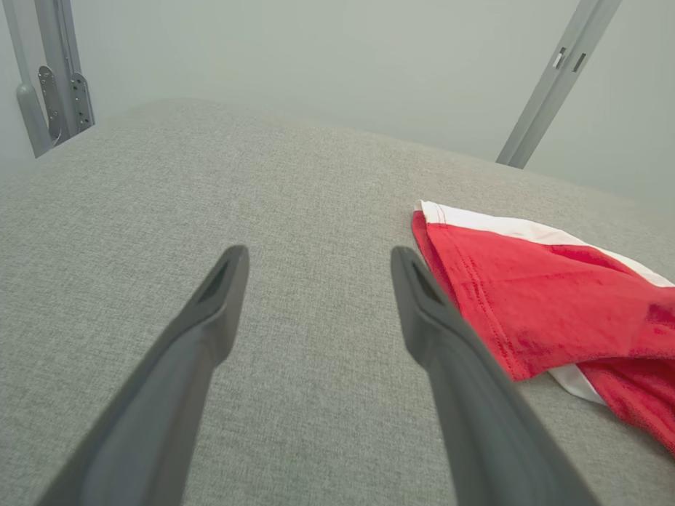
Q1. Tell me the distance from the camera to pixel (x=49, y=226).
A1. It's roughly 223mm from the lens.

Q2. how far between pixel (x=49, y=226) and pixel (x=592, y=53)
A2. approx 896mm

Q3. camera to pixel (x=652, y=305) distance pls
A3. About 207mm from the camera.

Q4. Could you estimate how far pixel (x=592, y=53) is from the camera?
A4. Around 676mm.

Q5. How far from pixel (x=481, y=356) is pixel (x=40, y=287)?
A5. Roughly 232mm.

